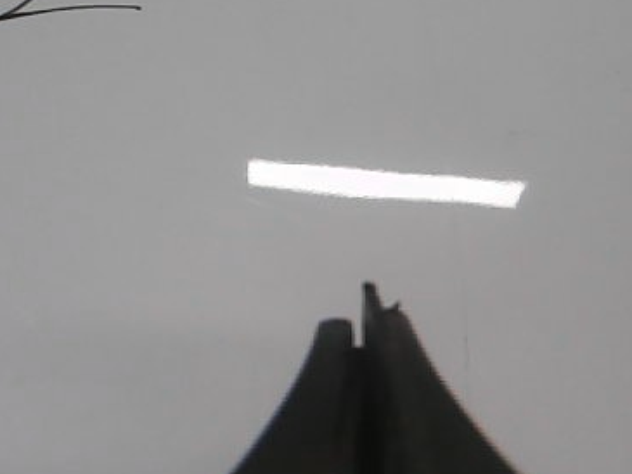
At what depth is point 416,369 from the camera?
0.098m

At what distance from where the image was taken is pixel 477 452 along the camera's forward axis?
0.268 ft

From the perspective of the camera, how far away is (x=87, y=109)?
0.369 m

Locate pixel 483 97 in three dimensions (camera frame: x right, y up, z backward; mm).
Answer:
(74, 61, -368)

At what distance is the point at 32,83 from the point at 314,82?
0.398 feet

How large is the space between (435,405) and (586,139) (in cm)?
30.3

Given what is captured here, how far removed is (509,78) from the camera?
36.8 cm

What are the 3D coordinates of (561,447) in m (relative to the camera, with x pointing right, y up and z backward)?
(0.103, -0.087, -0.365)

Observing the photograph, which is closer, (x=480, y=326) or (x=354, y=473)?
(x=354, y=473)

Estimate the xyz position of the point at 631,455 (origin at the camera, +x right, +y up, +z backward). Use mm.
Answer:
(132, -91, -365)

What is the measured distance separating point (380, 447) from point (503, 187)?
292mm

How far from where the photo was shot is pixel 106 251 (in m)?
0.368

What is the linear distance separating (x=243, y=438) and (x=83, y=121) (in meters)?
0.150

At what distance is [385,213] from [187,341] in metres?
0.099

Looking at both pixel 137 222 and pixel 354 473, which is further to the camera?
pixel 137 222

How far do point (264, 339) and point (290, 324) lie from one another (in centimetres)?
1.3

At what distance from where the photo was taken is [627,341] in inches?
14.40

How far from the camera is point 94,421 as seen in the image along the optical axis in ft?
1.203

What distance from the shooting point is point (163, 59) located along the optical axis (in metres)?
0.370

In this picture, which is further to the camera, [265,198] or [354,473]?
[265,198]

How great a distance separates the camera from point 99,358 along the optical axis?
0.367 metres
